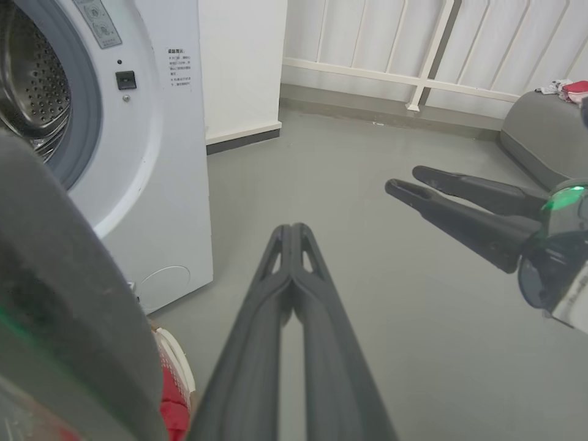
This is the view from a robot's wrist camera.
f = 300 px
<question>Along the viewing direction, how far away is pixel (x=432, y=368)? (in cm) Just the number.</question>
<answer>62.9</answer>
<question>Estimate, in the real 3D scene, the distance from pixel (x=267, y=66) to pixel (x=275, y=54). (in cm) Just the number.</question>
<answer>5.4</answer>
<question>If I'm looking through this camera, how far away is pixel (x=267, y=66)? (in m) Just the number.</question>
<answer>1.184</answer>
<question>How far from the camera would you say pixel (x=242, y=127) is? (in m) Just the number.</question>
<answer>1.268</answer>
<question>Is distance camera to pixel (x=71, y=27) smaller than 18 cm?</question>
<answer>No</answer>
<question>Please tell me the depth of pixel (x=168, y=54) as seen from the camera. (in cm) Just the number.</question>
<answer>38.3</answer>
